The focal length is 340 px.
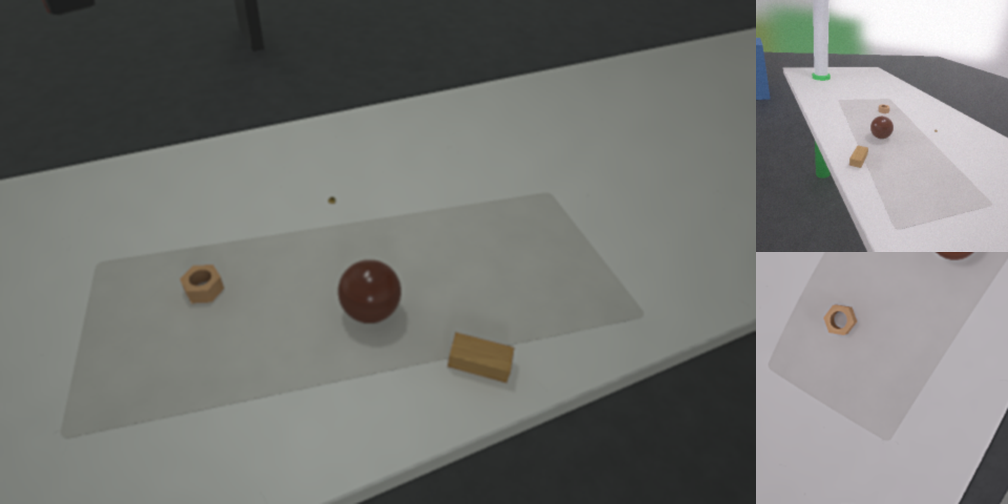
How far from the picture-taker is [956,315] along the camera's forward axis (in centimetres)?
45.4

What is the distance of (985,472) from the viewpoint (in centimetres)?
114.9

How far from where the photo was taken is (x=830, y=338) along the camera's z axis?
1.612 feet

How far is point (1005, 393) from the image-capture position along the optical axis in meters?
0.466

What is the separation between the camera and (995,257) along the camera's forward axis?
1.405ft
